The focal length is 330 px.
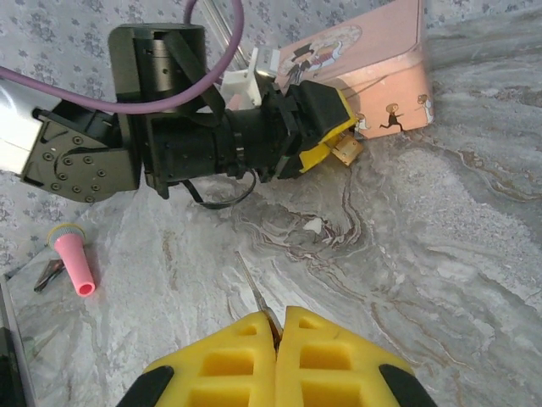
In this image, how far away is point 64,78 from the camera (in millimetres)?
647

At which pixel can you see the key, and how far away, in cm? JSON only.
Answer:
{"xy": [261, 302], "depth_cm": 29.0}

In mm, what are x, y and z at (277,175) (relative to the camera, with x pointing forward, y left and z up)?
(332, -5, 29)

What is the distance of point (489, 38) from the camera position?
0.419 m

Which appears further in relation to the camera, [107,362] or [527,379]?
[107,362]

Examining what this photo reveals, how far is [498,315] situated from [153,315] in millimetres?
304

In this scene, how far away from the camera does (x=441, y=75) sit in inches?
16.10

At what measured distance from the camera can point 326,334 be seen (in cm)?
7.6

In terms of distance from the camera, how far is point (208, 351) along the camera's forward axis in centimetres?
7.0

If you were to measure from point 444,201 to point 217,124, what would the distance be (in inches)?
7.86

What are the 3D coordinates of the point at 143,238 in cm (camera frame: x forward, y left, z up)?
(47.1, 18.4, -5.0)

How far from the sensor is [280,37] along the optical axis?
0.771 meters

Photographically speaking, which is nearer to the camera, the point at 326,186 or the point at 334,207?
the point at 334,207

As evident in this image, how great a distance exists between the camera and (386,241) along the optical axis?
0.899ft

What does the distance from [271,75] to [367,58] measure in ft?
0.326

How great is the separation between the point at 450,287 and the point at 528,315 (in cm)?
4.4

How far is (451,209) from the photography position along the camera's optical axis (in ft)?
0.872

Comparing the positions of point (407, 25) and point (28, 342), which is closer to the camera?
point (407, 25)
